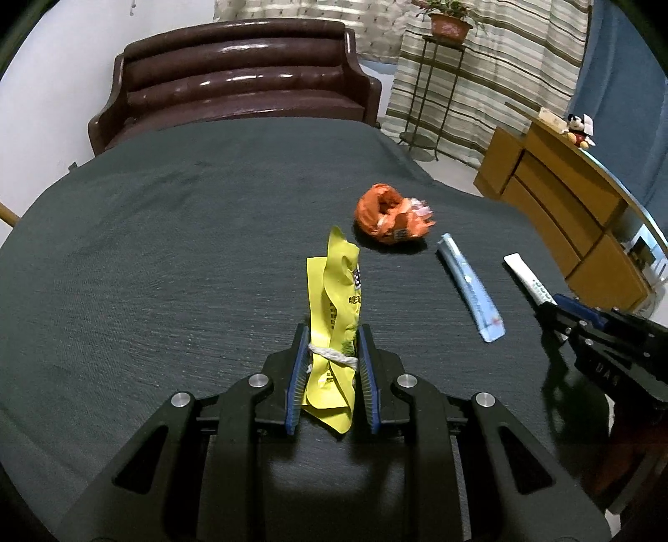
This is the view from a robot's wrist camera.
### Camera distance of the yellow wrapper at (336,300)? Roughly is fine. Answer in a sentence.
Relative to the camera, the yellow wrapper at (336,300) sits at a depth of 11 cm.

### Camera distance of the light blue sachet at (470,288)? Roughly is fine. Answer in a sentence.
Relative to the camera, the light blue sachet at (470,288) sits at a depth of 17 cm.

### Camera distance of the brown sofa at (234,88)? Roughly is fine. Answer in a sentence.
Relative to the camera, the brown sofa at (234,88) sits at a depth of 135 cm.

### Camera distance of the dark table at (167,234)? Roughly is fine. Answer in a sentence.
Relative to the camera, the dark table at (167,234) sits at a depth of 18 cm.

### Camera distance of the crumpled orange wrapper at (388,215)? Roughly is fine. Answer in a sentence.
Relative to the camera, the crumpled orange wrapper at (388,215) sits at a depth of 18 cm.

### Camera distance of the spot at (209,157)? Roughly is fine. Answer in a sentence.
Relative to the camera, the spot at (209,157) sits at a depth of 29 cm.

